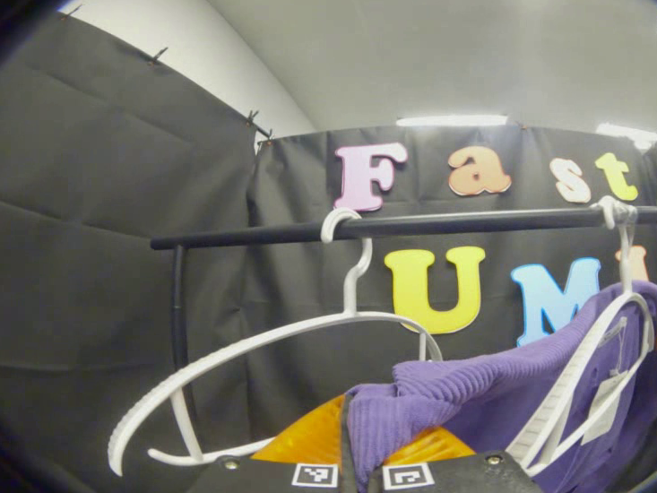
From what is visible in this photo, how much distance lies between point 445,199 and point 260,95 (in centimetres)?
144.6

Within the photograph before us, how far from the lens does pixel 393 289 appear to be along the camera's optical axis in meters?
0.907

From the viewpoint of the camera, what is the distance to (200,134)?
941 millimetres

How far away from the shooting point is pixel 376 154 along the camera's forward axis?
41.07 inches

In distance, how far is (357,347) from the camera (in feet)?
2.727

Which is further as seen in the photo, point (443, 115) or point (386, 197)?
point (443, 115)

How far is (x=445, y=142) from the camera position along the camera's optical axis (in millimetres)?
1003

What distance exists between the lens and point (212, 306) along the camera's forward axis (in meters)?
0.876

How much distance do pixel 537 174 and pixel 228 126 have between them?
1280mm

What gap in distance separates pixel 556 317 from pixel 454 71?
2196 mm

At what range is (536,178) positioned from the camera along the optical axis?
2.765 ft

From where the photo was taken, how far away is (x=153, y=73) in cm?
71.4

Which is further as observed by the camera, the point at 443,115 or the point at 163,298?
the point at 443,115

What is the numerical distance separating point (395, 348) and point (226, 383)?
58.2 centimetres

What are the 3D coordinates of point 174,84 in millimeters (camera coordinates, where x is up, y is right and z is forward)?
(693, -609, 811)

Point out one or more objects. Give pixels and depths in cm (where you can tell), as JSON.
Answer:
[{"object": "black horizontal rail", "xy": [453, 222], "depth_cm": 19.0}, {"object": "purple ribbed knit garment", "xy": [499, 385]}, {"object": "white plastic hanger", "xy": [588, 367]}]

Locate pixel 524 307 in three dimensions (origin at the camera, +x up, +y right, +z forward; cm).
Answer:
(-21.9, 61.1, 72.8)

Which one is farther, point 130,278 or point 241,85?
point 241,85
